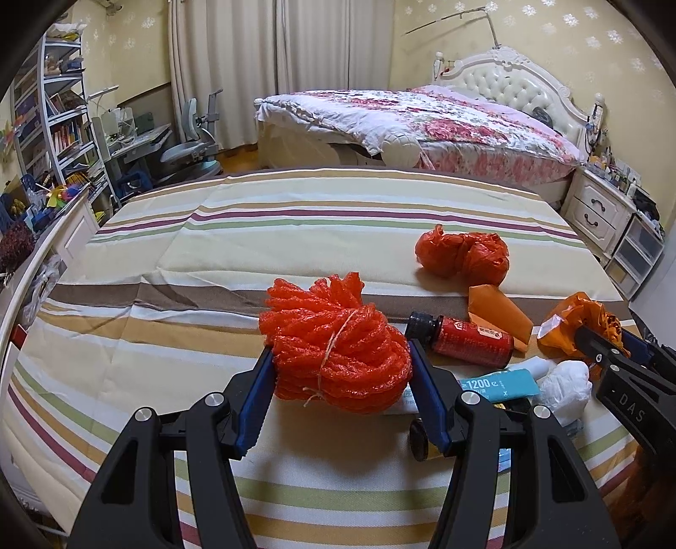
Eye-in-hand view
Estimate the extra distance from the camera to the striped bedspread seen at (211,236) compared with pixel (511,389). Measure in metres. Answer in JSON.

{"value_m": 0.136}

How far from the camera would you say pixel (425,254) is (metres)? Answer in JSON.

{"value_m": 0.192}

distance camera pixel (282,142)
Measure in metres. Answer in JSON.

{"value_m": 1.410}

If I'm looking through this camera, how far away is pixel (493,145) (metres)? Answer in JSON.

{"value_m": 0.687}

